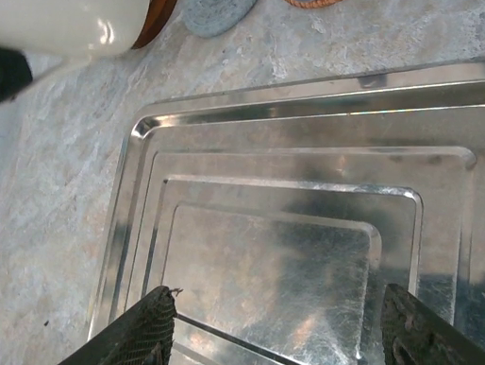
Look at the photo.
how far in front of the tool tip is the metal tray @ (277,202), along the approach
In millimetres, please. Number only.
142
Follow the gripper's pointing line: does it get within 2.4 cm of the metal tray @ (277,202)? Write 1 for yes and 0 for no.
0
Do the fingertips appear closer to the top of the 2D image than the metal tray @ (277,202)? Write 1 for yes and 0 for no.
0
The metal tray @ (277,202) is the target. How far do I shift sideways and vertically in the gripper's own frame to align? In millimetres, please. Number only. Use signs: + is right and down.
2, 55
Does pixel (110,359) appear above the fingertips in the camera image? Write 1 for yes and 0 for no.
0
